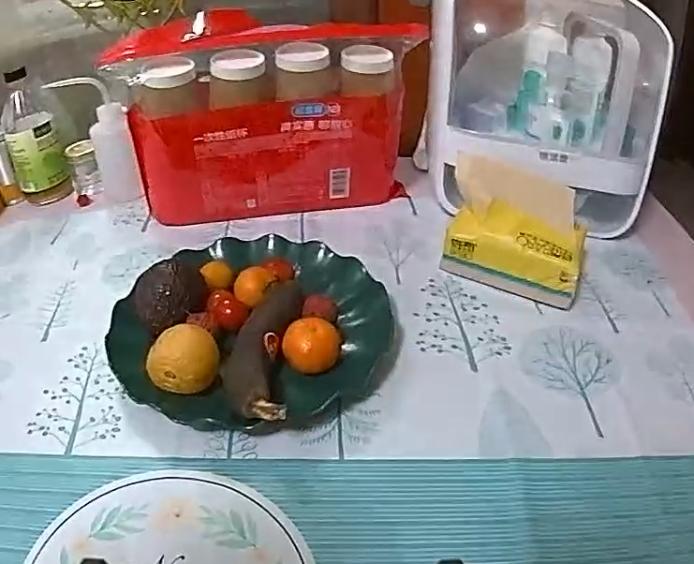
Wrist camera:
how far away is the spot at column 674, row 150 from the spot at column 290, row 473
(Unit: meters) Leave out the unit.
3.395
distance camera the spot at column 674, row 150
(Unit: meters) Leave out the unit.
2.951
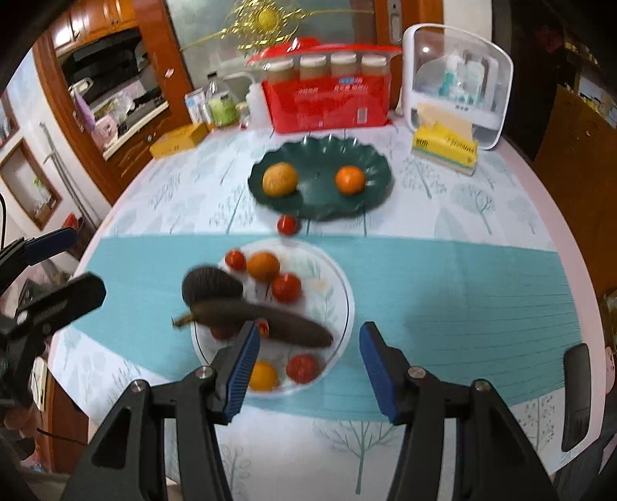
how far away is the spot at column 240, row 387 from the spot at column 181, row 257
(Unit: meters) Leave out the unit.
0.315
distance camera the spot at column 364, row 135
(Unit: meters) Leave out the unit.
0.472
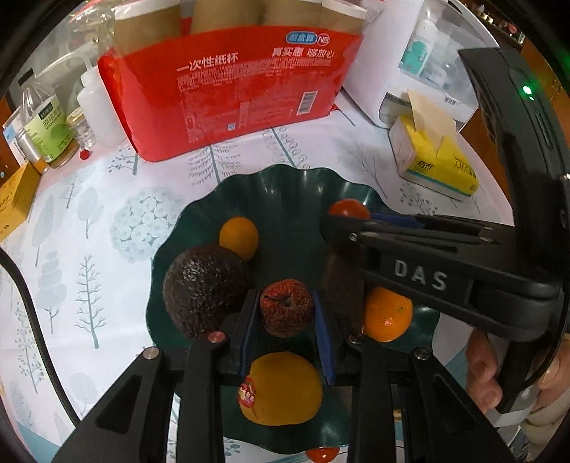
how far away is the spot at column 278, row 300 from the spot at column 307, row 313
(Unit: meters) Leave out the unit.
0.016
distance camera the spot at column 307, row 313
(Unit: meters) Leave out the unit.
0.106
